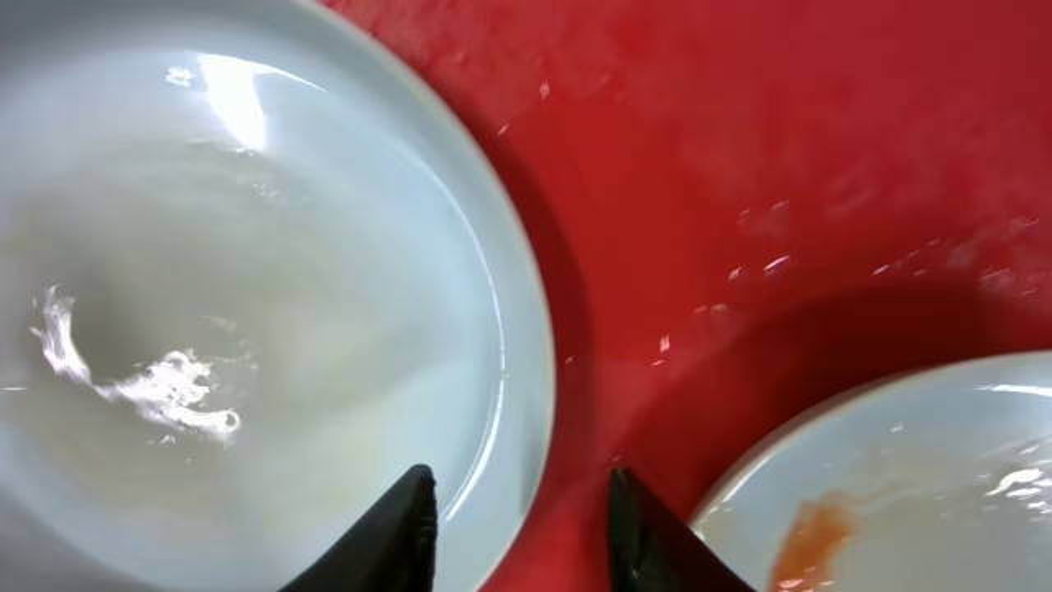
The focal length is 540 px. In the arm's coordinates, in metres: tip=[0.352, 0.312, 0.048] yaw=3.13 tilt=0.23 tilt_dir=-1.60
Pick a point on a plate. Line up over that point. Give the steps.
Plate: at (260, 231)
Where the gripper would land: (521, 392)
Offset right in the image ≈ -0.067 m
Offset up in the image ≈ 0.041 m
Image right, in the arm's axes = (cos(yaw), sin(yaw)) = (cos(3.13), sin(3.13)) = (-1.000, 0.012)
Image up, in the arm's axes = (-sin(yaw), cos(yaw)) = (-0.012, -1.000)
Move = offset right * image right + offset up * image up = -0.067 * (-1.000, 0.012) + 0.041 * (-0.012, -1.000) = (0.067, -0.042) m
New position = tip + move = (0.352, 0.312) + (0.067, -0.042) = (0.419, 0.270) m
Distance to move = sqrt(0.067^2 + (-0.042)^2) = 0.079 m
Already lined up (within 0.02 m)? 0.079 >= 0.02, so no
